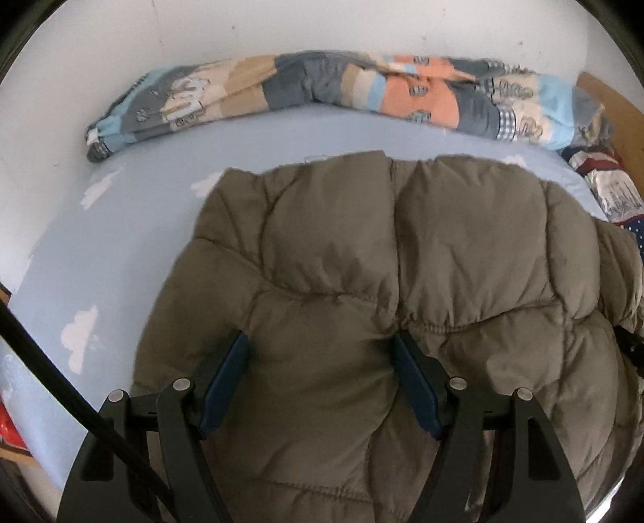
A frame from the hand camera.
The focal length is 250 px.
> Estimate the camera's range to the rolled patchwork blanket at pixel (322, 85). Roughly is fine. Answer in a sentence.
It's roughly 44 cm from the lens.
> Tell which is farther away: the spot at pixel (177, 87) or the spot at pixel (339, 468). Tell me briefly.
the spot at pixel (177, 87)
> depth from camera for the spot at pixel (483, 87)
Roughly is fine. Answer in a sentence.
The depth is 41 cm.
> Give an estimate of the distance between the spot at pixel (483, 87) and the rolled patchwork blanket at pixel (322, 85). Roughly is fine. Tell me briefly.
Close to 43 cm.
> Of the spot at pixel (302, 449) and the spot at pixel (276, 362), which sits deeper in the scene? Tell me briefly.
The spot at pixel (276, 362).
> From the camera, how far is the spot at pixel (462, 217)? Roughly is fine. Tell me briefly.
Close to 10 cm.
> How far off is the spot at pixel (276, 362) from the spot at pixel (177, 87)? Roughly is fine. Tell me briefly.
~75 cm
